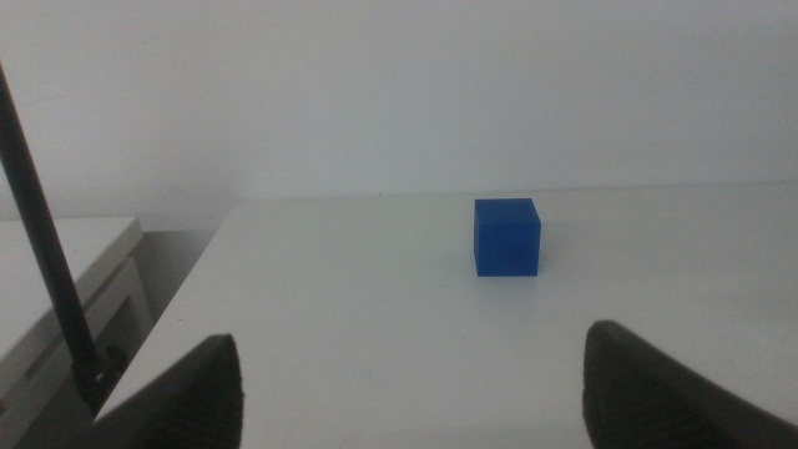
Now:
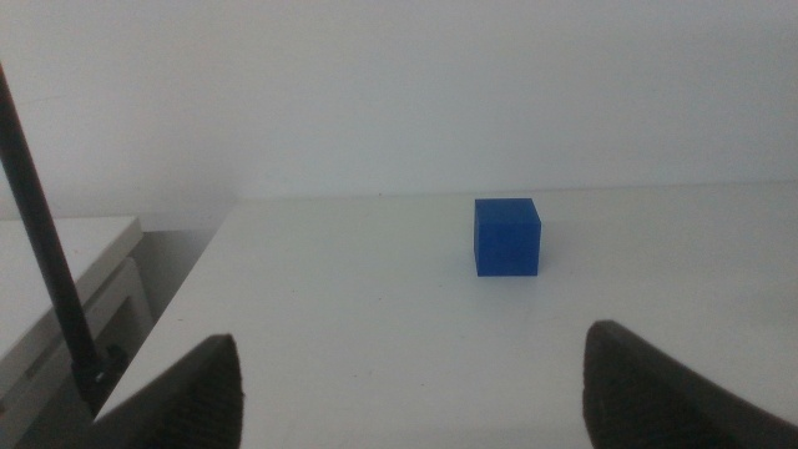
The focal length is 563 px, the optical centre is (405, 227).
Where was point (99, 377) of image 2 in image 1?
[98, 377]
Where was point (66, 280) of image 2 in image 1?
[66, 279]
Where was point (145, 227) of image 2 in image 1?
[144, 227]
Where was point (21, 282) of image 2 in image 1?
[21, 282]
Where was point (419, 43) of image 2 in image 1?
[419, 43]
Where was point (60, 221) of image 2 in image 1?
[60, 221]
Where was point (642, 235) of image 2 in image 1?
[642, 235]
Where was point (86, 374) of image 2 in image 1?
[86, 374]
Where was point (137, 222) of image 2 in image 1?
[137, 223]
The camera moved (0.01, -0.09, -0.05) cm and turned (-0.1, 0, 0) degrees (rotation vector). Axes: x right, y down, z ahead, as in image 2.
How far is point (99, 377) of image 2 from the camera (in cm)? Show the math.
Match in image 1: (98, 377)
Lens distortion: small
Corrected for the turn = (98, 377) rotated by (0.1, 0, 0) degrees = (98, 376)
Parallax in x = 98 - 99 = -1 px, too small to triangulate
Depth ≈ 48.5 cm
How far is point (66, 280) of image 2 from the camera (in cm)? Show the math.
Match in image 1: (66, 279)
Lens distortion: small
Corrected for the turn = (66, 279) rotated by (0.1, 0, 0) degrees = (66, 278)
Parallax in y = 278 - 280 = -2 px, too small to triangulate
Depth ≈ 46.2 cm
